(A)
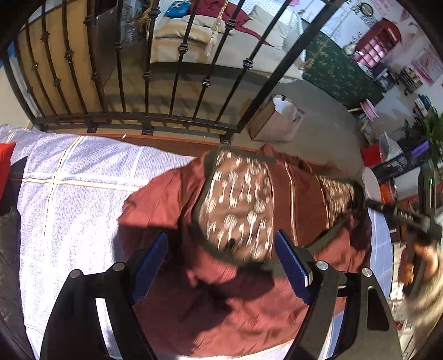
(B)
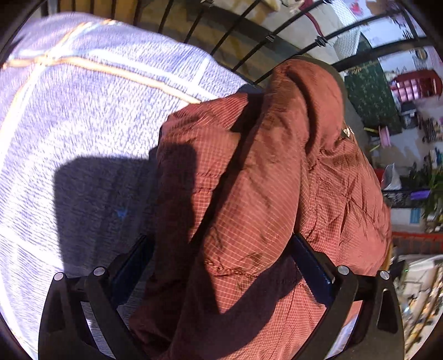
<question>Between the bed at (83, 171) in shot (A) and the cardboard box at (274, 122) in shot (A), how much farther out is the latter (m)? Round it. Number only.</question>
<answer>0.69</answer>
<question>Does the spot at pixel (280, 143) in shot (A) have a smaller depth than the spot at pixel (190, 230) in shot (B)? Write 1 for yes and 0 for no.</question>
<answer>0</answer>
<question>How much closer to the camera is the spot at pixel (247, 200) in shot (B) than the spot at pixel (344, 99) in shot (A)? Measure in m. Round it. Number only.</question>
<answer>1.90</answer>
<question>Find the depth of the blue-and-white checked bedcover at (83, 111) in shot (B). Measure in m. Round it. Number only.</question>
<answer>0.08</answer>
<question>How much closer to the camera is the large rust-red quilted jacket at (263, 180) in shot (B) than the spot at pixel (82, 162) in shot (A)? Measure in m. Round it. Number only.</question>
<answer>0.13</answer>
